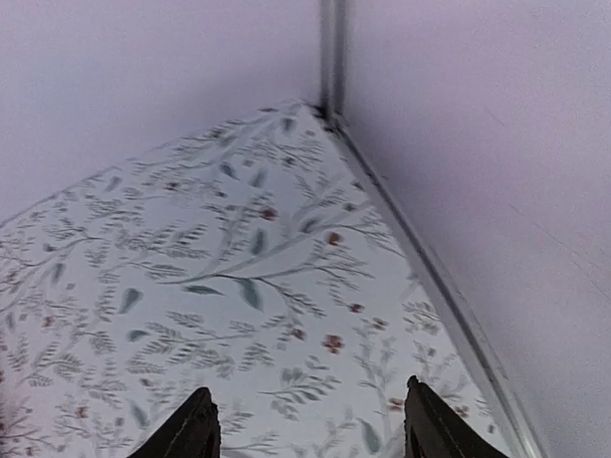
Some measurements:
Operator: Figure out whether the surface at (x=396, y=346) or the surface at (x=287, y=125) is nearer the camera.
Robot: the surface at (x=396, y=346)
Operator: Now find how far the surface at (x=594, y=275) is from the surface at (x=221, y=283). Answer in centimeters. No need to be exact.
Robot: 33 centimeters
Operator: How far back from the lens is the surface at (x=324, y=437)? Answer in centimeters. No need to be exact.
Robot: 25 centimeters
Operator: What depth would a depth sensor at the camera report for the surface at (x=362, y=176)? Answer in centimeters. No need to be exact.
Robot: 39 centimeters
Operator: Order the surface at (x=221, y=283) and the surface at (x=594, y=275) by distance to the camera: which is closest?
Robot: the surface at (x=594, y=275)
